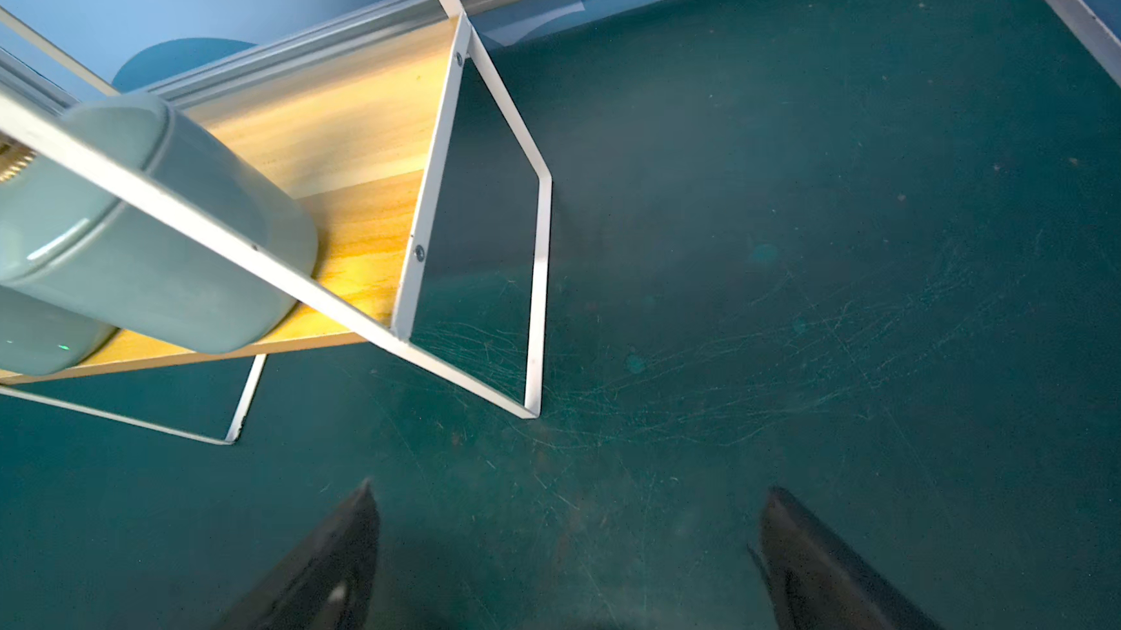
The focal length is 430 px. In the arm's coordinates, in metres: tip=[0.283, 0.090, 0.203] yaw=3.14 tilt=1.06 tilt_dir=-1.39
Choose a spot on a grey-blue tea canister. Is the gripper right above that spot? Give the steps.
Grey-blue tea canister: pixel (59, 241)
Spot straight below the gripper: (663, 559)
Error right in the image ≈ -0.158 m
Error up in the image ≈ 0.076 m
Image right, in the arm's axes = (cos(yaw), sin(yaw)) = (cos(3.14), sin(3.14)) = (-1.000, 0.002)
Image up, in the arm's axes = (-sin(yaw), cos(yaw)) = (-0.002, -1.000)
Move = error right × image right + error up × image up = -0.158 × (-1.000, 0.002) + 0.076 × (-0.002, -1.000) = (0.158, -0.076) m
Target = tip + move = (0.283, 0.090) + (0.158, -0.076) = (0.441, 0.014) m
Distance to move = √(0.158² + (-0.076)²) = 0.175 m
Lined up (within 0.02 m)? 0.175 ≥ 0.02, so no
